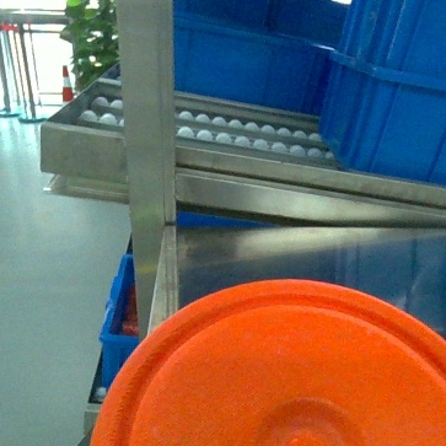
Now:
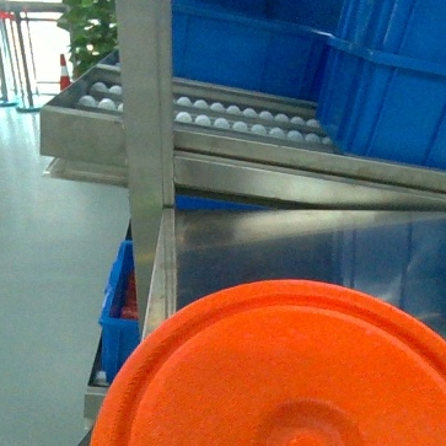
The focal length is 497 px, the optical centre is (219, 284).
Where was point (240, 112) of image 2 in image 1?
[242, 126]
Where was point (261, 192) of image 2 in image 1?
[263, 209]
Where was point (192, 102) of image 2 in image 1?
[194, 116]
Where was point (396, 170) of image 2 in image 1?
[400, 186]
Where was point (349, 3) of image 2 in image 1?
[352, 17]
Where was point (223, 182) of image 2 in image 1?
[225, 199]
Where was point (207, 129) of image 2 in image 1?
[208, 144]
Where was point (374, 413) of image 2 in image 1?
moved
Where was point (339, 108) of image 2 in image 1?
[342, 123]
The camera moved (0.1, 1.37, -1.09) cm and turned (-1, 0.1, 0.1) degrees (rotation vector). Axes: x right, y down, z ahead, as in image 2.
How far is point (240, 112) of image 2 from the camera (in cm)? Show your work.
Same point in image 1: (242, 126)
Lens distortion: small
Corrected for the turn = (242, 126) rotated by (1, -0.1, -0.1) degrees = (241, 116)
Shift in y = 116 − 112 = 4 px, too small to triangulate
Depth by eye ≈ 109.2 cm
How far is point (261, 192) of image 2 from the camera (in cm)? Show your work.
Same point in image 1: (263, 209)
Lens distortion: small
Corrected for the turn = (263, 209) rotated by (1, -0.1, -0.1) degrees = (262, 200)
Shift in y = 200 − 192 = 8 px, too small to triangulate
Depth by eye ≈ 74.3 cm
